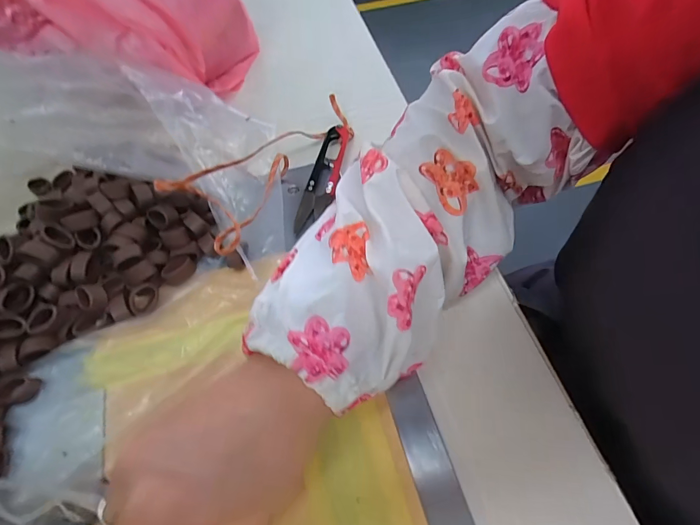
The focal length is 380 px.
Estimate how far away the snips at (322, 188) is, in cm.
29.1
